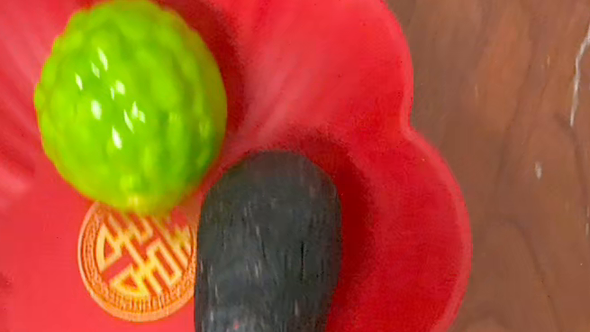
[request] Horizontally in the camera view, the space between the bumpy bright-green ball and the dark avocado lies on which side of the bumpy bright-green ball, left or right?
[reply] Right.
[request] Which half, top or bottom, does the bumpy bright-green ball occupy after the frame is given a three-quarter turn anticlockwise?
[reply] Top.
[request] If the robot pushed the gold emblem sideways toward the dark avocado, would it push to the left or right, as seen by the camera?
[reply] Right.
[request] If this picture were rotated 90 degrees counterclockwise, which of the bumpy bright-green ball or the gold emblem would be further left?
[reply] The bumpy bright-green ball.
